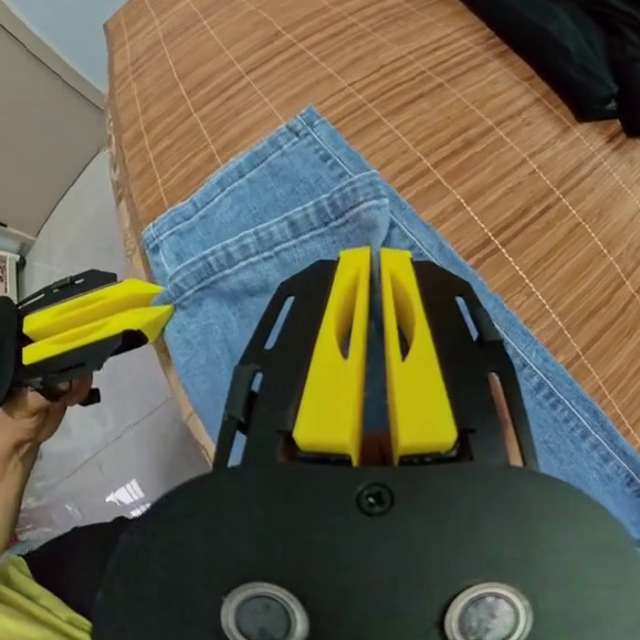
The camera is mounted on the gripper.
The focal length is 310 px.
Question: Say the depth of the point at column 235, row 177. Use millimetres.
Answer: 231 mm

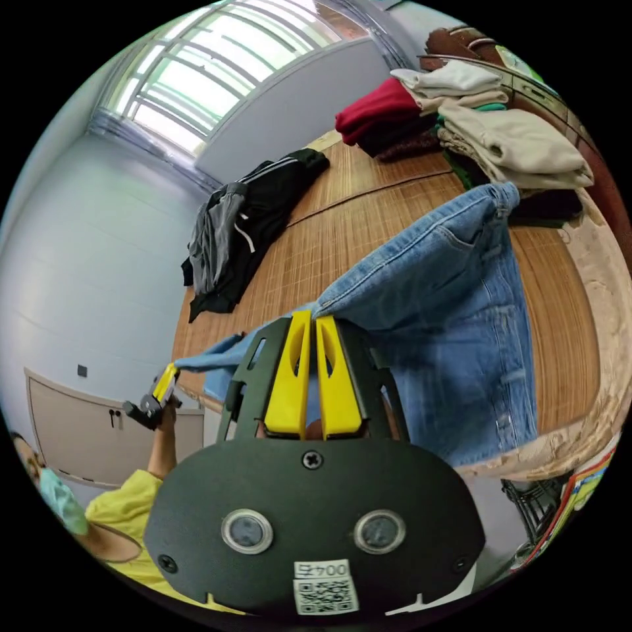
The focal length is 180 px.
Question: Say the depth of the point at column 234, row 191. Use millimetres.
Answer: 608 mm

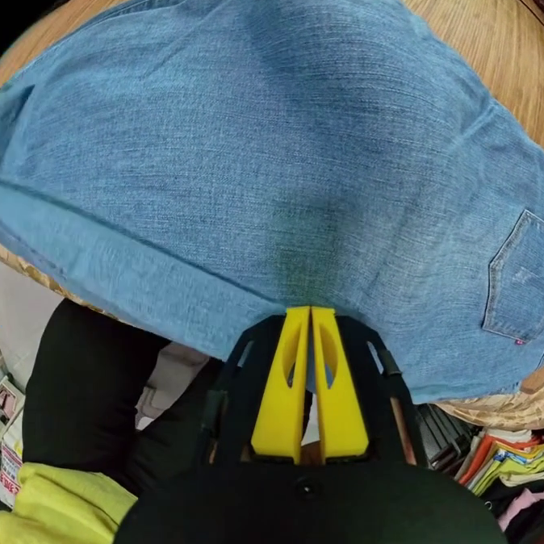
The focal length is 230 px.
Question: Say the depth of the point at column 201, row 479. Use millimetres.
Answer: 39 mm

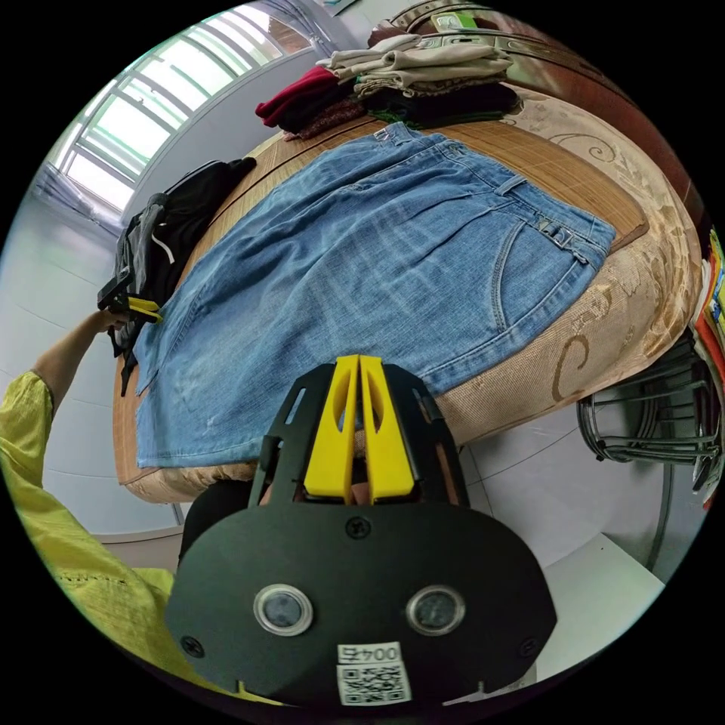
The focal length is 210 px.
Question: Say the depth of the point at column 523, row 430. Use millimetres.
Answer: 574 mm

